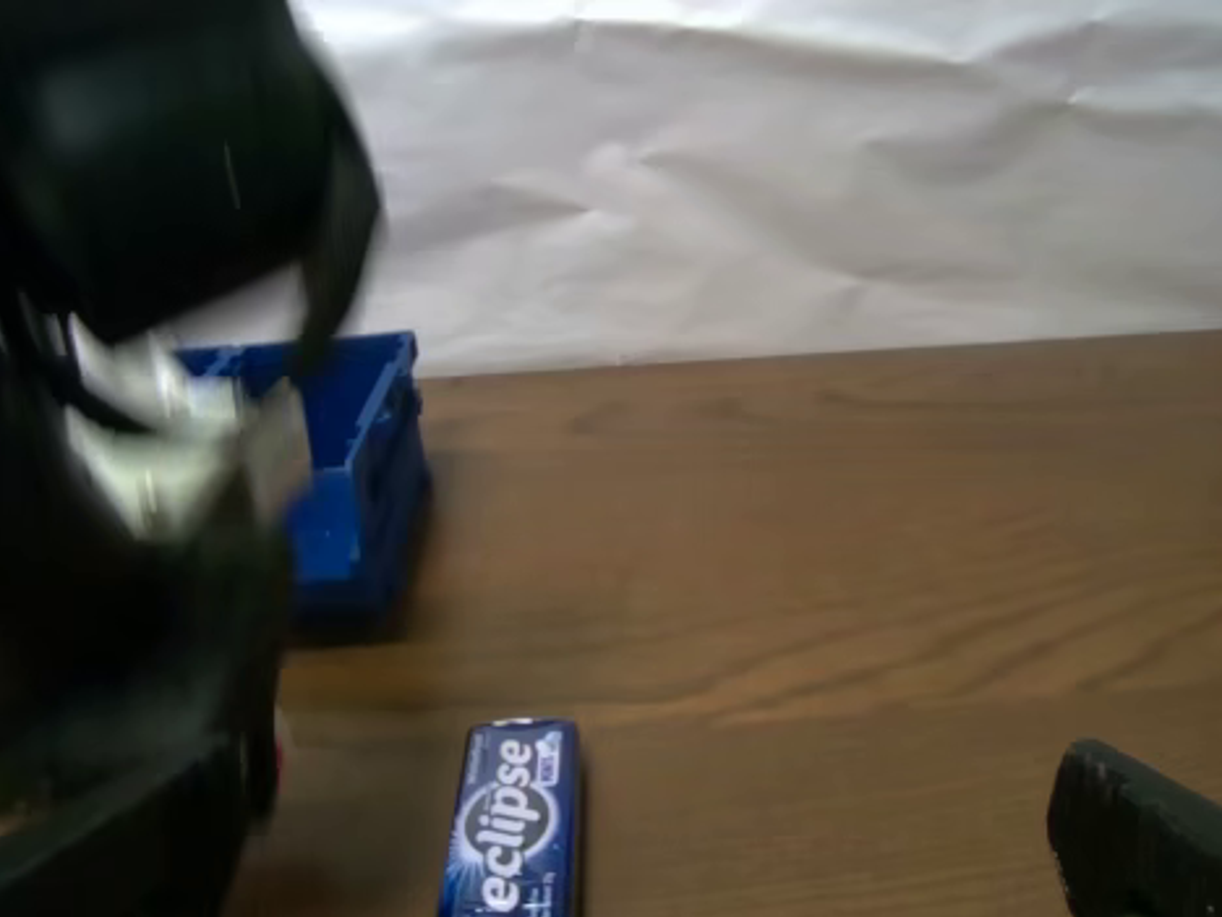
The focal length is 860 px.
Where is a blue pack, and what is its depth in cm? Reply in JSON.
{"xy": [515, 832], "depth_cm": 25.8}
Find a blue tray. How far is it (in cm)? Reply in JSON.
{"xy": [353, 513], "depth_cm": 35.3}
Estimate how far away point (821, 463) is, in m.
0.49
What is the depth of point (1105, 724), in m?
0.32
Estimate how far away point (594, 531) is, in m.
0.44
